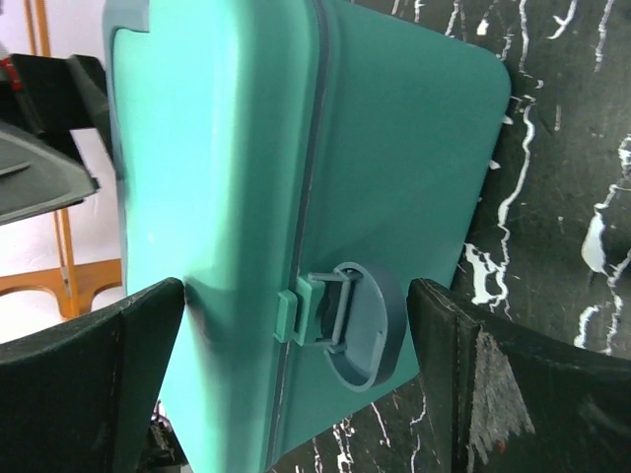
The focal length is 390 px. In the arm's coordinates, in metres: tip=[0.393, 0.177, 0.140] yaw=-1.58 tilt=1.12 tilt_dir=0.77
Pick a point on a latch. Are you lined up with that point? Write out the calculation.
Latch: pixel (347, 310)
Spot straight below the gripper: (295, 283)
Gap right in the image ≈ 0.016 m
Gap up in the image ≈ -0.009 m
Image right, in the arm's axes = (cos(yaw), sin(yaw)) = (cos(-1.58), sin(-1.58)) = (-0.009, -1.000)
Image up, in the arm's axes = (-sin(yaw), cos(yaw)) = (1.000, -0.009)
Move = gap right × image right + gap up × image up = 0.016 × (-0.009, -1.000) + (-0.009) × (1.000, -0.009) = (-0.009, -0.016) m
New position = tip + move = (0.393, 0.177) + (-0.009, -0.016) = (0.384, 0.161) m
Distance to move = √((-0.009)² + (-0.016)²) = 0.018 m
Lined up (within 0.02 m)? 0.018 < 0.02, so yes
